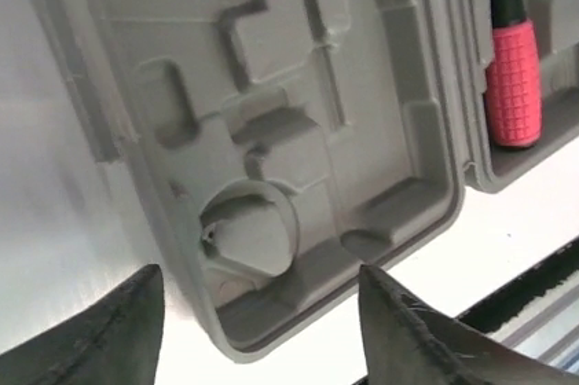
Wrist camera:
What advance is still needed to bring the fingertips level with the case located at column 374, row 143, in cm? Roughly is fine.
7 cm or so.
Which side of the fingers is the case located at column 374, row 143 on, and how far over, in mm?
That's 44 mm right.
